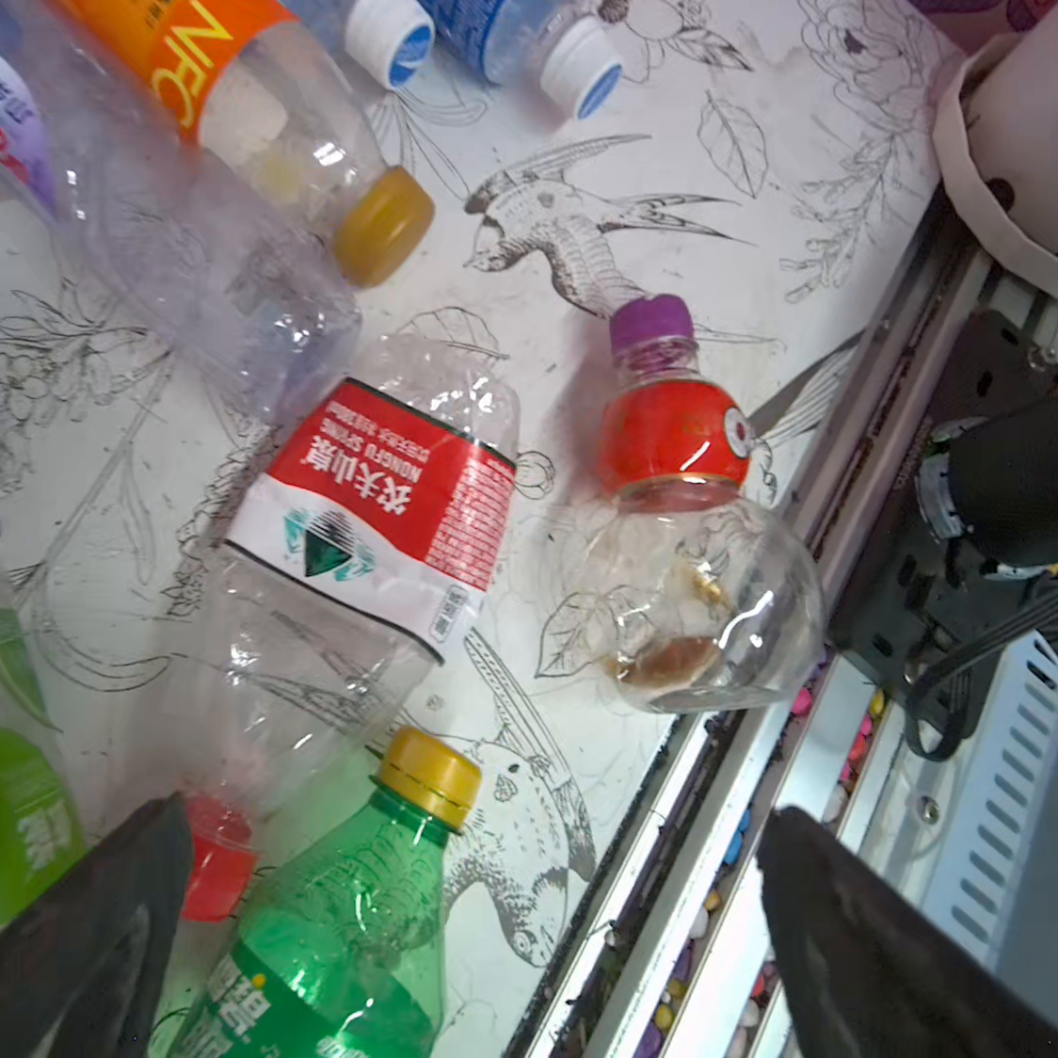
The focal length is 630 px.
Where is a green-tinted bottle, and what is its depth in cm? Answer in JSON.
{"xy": [329, 915], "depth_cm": 16.8}
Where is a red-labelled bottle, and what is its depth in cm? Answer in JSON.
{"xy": [387, 505], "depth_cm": 19.8}
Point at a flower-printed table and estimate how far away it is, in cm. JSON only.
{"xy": [681, 174], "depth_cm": 31.6}
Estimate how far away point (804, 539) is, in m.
0.283
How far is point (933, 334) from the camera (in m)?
0.326
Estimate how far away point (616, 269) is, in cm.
29.2
